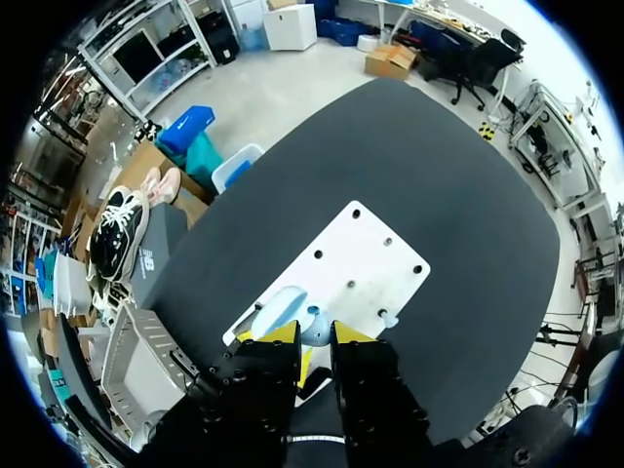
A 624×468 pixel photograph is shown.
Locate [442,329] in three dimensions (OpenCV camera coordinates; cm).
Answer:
(19.4, 13.0, 25.6)

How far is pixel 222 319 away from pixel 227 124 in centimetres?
165.1

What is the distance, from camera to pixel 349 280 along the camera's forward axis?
274mm

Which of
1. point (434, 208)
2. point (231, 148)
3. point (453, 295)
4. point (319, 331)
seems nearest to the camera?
point (319, 331)

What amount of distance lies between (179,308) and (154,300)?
0.078 m

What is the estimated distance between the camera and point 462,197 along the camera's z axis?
0.972 ft

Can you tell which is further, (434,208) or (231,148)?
(231,148)

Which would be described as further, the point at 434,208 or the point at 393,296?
the point at 434,208

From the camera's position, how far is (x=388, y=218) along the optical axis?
0.980ft

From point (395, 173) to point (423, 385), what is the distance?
35.6 cm

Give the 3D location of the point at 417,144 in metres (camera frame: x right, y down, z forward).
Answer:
(0.193, -0.191, 0.325)

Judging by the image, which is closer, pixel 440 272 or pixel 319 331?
pixel 319 331

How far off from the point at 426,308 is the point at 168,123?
5.537ft

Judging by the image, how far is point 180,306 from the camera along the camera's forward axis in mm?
298

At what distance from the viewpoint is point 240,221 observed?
31.9 cm

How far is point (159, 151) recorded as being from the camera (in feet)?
2.308

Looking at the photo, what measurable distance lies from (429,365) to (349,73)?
211.8 cm

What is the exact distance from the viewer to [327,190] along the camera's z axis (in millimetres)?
317

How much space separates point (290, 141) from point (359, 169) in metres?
0.140

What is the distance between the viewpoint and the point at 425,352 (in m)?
0.251

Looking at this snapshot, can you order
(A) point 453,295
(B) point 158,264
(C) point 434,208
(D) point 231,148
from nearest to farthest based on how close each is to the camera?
(A) point 453,295, (C) point 434,208, (B) point 158,264, (D) point 231,148

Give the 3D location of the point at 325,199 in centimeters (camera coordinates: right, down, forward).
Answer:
(1.4, -7.1, 31.4)

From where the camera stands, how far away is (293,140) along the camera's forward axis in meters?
0.347
